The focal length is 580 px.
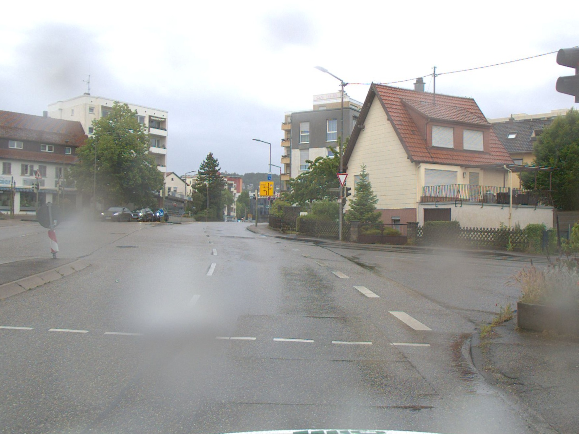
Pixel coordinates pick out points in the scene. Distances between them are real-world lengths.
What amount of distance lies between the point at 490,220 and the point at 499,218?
73 cm

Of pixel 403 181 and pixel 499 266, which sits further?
pixel 403 181

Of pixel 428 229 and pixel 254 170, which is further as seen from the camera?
pixel 254 170

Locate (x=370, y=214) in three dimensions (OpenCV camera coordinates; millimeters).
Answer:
(4429, -149, 31682)

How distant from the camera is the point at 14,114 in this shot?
255 feet

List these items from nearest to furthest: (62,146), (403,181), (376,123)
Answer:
(403,181), (376,123), (62,146)

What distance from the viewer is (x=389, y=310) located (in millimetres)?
9426

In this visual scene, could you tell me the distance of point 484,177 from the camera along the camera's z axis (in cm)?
3485

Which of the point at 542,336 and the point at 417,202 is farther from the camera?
the point at 417,202

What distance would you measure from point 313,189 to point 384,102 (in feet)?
30.6

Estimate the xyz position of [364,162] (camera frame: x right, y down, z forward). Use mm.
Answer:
(4773, -3316, 37124)

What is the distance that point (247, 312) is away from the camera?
887cm

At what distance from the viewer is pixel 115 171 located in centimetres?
7200

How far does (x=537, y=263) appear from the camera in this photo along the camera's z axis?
818 cm

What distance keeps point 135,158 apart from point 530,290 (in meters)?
71.3

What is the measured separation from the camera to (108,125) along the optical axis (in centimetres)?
7268

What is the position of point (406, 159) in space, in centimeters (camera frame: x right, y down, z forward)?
(673, -314, 3342)

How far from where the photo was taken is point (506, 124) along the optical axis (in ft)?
191

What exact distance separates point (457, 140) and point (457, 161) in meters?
1.60

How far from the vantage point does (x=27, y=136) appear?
7542 centimetres

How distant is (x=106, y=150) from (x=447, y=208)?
5000 cm

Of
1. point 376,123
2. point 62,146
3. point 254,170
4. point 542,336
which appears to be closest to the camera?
point 542,336

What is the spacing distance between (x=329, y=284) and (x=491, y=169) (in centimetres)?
2590
